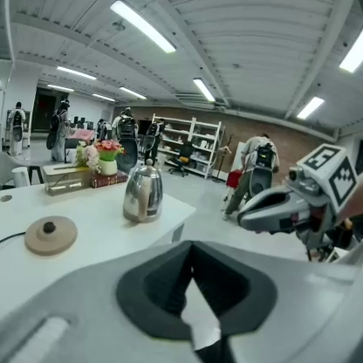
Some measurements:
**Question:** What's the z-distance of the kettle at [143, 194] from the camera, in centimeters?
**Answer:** The depth is 41.7 cm.

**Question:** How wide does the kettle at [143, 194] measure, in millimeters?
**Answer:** Probably around 140 mm.

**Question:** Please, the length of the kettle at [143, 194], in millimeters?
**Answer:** close to 206 mm

